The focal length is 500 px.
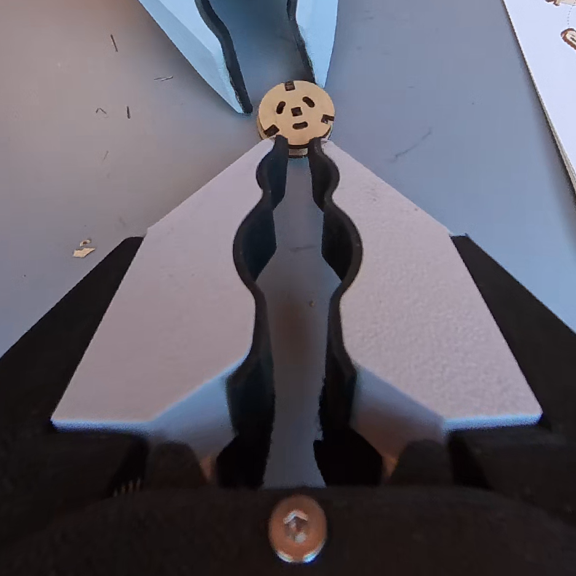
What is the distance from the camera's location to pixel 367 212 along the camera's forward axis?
3.93 inches

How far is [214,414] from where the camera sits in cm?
7.4

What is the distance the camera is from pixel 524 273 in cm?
16.0

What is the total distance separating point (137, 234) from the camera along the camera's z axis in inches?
6.35

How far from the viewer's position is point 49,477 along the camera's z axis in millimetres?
66

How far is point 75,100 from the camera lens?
16.3 cm

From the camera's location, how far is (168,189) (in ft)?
0.531

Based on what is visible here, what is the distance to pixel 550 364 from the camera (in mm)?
74

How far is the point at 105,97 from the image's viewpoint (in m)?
0.163
